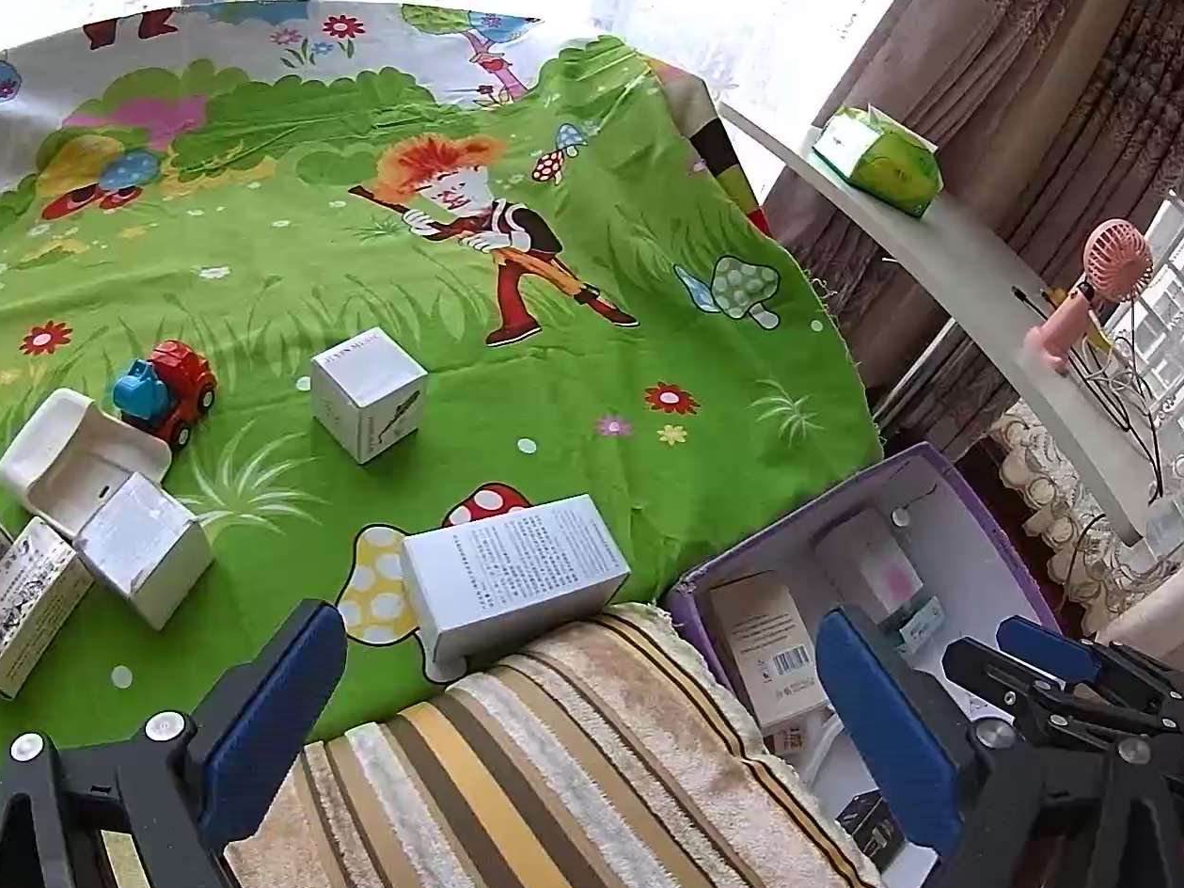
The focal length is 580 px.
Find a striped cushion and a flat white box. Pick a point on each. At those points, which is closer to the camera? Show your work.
Striped cushion: pixel (590, 823), depth ≈ 13.3 cm
Flat white box: pixel (514, 574), depth ≈ 21.6 cm
Comparison: 13.3 < 21.6
Answer: striped cushion
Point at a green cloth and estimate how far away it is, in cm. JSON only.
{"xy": [420, 277], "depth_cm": 37.0}
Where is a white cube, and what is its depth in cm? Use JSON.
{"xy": [369, 395], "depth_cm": 24.3}
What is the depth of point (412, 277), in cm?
36.7
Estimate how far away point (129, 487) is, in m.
0.18
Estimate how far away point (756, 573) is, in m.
0.36
